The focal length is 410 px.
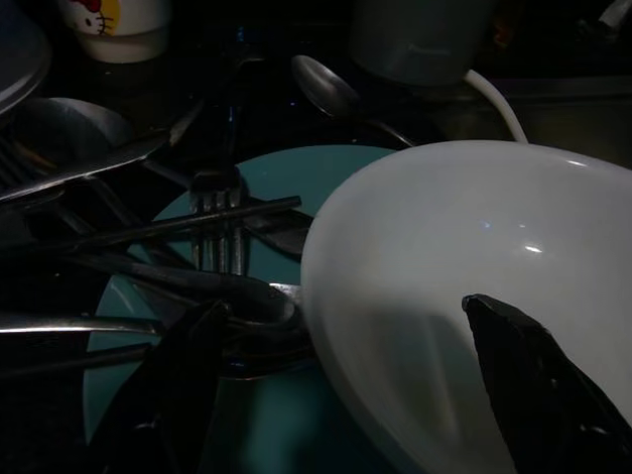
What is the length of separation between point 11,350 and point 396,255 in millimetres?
149

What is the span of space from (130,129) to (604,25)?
0.50 meters

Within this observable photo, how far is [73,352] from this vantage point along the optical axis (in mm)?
146

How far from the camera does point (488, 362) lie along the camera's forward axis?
0.09 metres

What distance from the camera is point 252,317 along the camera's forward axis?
152 mm

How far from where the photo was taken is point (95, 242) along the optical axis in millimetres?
166

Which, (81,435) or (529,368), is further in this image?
(81,435)

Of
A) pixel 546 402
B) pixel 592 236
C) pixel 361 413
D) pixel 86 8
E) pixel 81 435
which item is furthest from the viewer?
pixel 86 8

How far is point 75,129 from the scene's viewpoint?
0.23m

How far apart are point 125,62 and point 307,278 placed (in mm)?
274

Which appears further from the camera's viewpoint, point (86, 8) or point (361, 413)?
point (86, 8)

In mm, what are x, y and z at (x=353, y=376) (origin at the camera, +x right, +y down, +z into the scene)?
(10, 38, 111)

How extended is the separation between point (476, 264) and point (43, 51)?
0.31 m

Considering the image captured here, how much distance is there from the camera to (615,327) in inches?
6.51

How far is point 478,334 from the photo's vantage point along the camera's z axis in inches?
3.94

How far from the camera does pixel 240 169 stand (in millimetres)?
204

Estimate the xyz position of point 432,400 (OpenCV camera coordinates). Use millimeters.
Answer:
(40, 56, 140)

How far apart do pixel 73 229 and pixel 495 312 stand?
6.96 inches

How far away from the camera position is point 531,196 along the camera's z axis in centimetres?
17.9

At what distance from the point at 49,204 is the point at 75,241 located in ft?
0.12

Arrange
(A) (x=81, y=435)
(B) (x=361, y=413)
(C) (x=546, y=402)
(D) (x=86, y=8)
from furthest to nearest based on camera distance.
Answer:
(D) (x=86, y=8) > (A) (x=81, y=435) > (B) (x=361, y=413) > (C) (x=546, y=402)

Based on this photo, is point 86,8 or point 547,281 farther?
point 86,8

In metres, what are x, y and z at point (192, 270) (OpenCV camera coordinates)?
(-0.048, 0.013, 0.157)
